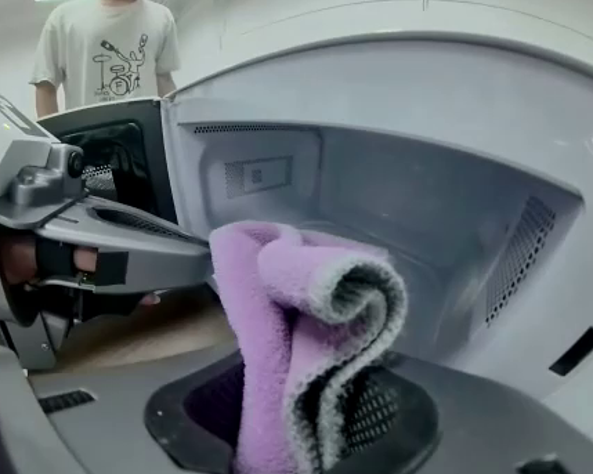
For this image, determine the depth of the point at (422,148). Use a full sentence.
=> The point at (422,148) appears at a camera distance of 25.4 centimetres.
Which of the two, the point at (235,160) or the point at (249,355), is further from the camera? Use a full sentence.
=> Checking the point at (235,160) against the point at (249,355), the farther from the camera turns out to be the point at (235,160).
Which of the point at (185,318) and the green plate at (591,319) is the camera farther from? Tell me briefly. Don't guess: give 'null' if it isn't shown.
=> null
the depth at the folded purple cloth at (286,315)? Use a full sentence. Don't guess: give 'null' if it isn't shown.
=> From where the picture was taken, the folded purple cloth at (286,315) is about 7.9 centimetres away.
